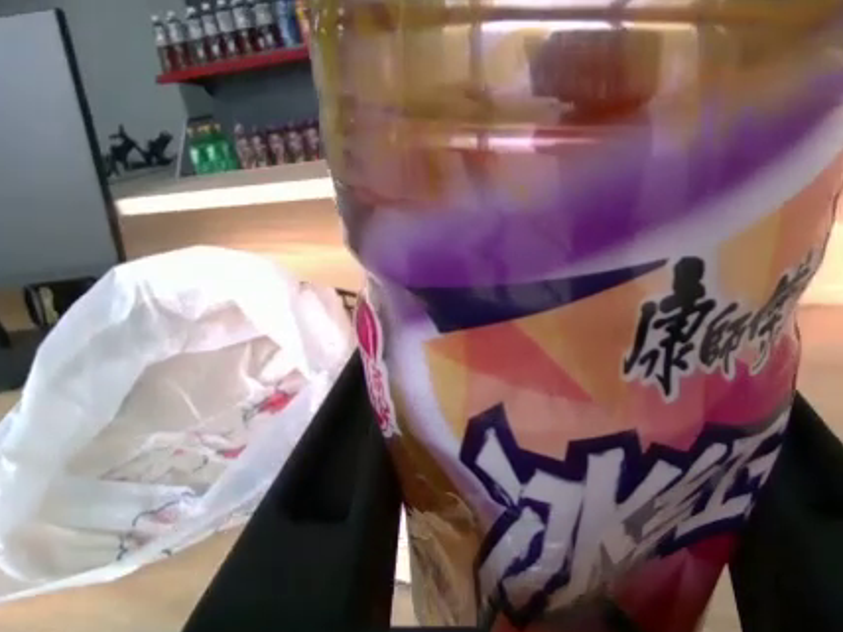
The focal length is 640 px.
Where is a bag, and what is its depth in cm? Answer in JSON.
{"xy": [186, 367], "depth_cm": 62.8}
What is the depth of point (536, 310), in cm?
6.5
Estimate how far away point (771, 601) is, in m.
0.082
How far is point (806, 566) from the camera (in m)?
0.074
